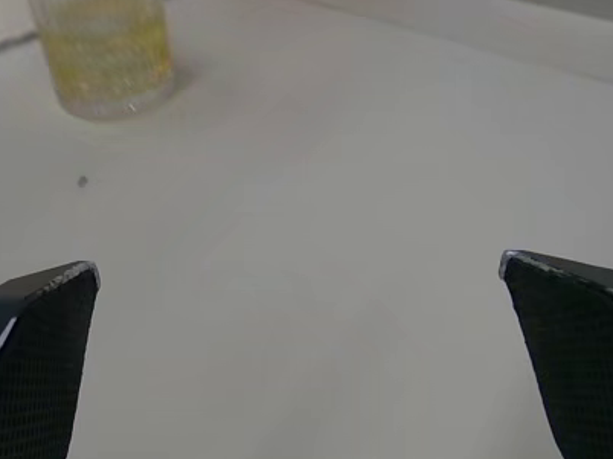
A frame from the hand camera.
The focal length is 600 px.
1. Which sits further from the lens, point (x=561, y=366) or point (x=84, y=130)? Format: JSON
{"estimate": "point (x=84, y=130)"}
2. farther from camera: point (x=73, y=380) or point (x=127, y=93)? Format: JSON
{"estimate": "point (x=127, y=93)"}
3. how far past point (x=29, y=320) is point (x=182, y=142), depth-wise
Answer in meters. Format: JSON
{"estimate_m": 0.239}
